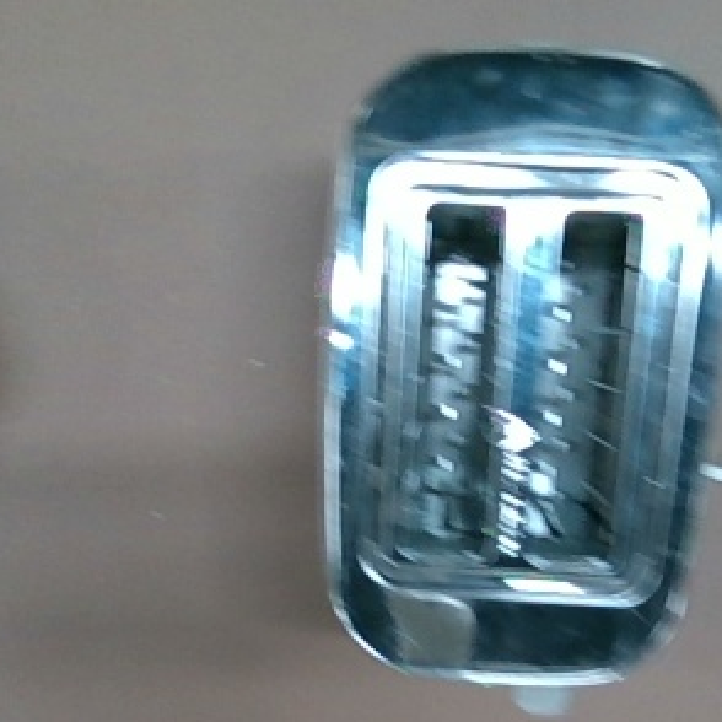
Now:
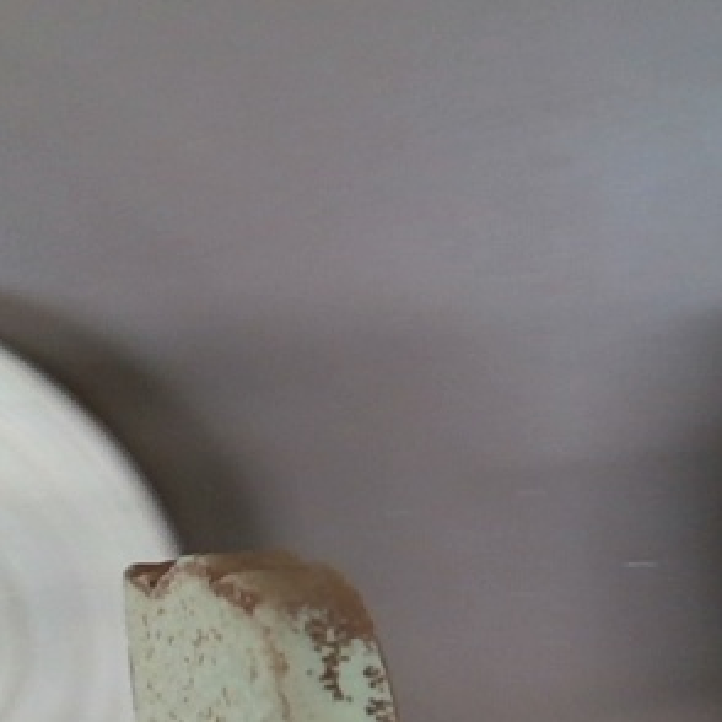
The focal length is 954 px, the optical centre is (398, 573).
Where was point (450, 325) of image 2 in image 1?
[115, 160]
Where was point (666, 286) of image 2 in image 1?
[274, 143]
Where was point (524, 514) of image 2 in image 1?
[169, 314]
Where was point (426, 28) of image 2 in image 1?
out of view
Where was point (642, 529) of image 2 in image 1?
[258, 333]
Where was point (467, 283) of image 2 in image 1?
[129, 129]
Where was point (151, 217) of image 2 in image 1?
out of view
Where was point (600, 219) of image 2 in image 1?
[226, 88]
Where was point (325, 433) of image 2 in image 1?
[21, 237]
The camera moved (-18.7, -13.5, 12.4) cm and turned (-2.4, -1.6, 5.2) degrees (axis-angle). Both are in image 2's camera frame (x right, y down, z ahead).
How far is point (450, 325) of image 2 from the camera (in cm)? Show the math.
Same point in image 1: (115, 160)
Lens distortion: small
Corrected for the turn = (115, 160) rotated by (2.4, 1.6, -5.2) degrees = (100, 142)
Parallax in x = 100 − 450 = -350 px
Pixels from centre = 100 − 398 = -298 px
Depth = (focal length × move right − pixels from centre × move ahead) / parallax = (954 × (-18.7) − (-298) × 12.4) / (-350) = (-17839.8 − (-3695.2)) / (-350) = -14144.6 / (-350) = 40.4 cm
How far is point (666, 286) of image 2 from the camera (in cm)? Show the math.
Same point in image 1: (274, 143)
Lens distortion: small
Corrected for the turn = (274, 143) rotated by (2.4, 1.6, -5.2) degrees = (258, 108)
Parallax in x = 258 − 666 = -408 px
Pixels from centre = 258 − 398 = -140 px
Depth = (focal length × move right − pixels from centre × move ahead) / parallax = (954 × (-18.7) − (-140) × 12.4) / (-408) = (-17839.8 − (-1736)) / (-408) = -16103.8 / (-408) = 39.5 cm
